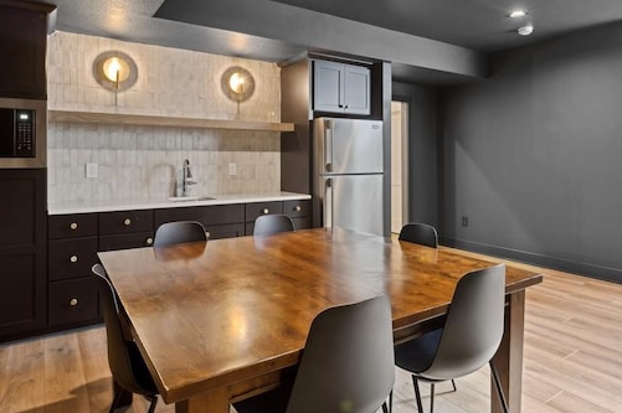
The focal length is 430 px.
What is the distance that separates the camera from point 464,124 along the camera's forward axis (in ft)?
18.9

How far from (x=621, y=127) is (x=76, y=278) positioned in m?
4.99

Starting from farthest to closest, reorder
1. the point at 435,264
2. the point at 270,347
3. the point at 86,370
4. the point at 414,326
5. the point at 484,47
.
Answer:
1. the point at 484,47
2. the point at 86,370
3. the point at 435,264
4. the point at 414,326
5. the point at 270,347

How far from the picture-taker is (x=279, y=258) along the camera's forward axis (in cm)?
209

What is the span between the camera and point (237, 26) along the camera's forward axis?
3465 millimetres

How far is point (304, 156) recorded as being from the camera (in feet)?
14.0

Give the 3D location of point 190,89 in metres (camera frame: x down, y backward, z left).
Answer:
(-1.13, -4.15, 1.16)

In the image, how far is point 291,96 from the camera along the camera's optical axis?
4.43m

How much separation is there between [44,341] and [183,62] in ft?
8.51

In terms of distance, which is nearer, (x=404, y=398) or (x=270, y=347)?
(x=270, y=347)

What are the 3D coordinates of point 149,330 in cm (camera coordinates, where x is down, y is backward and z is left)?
(34, -122, 44)

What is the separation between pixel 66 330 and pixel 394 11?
12.2 feet

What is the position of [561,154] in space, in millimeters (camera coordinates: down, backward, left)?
(-576, -4634, -2765)

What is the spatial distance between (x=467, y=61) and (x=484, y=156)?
4.08ft

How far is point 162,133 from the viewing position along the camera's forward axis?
4032mm

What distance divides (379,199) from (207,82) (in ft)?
6.94

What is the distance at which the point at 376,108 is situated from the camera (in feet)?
15.1

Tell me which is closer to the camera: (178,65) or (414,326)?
(414,326)

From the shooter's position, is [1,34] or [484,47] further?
[484,47]

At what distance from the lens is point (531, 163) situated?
4948 millimetres

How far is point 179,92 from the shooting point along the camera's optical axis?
409 cm

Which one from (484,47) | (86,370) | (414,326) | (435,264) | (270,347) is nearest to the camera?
(270,347)

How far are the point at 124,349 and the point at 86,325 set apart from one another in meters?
2.09
